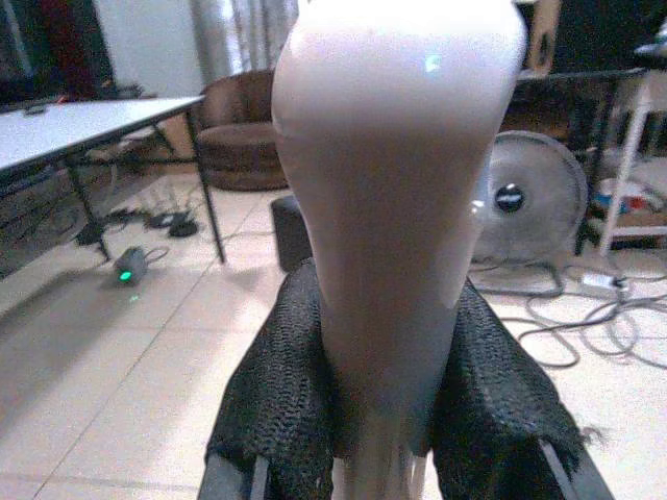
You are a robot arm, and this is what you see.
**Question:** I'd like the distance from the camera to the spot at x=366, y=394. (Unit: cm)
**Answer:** 6.1

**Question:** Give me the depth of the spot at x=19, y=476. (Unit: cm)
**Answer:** 89.3

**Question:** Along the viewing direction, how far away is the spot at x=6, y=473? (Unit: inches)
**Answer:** 35.5

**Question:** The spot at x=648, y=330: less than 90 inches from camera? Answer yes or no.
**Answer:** yes

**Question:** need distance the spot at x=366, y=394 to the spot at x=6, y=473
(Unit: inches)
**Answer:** 46.8

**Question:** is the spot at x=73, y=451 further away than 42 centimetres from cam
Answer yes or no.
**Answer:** yes

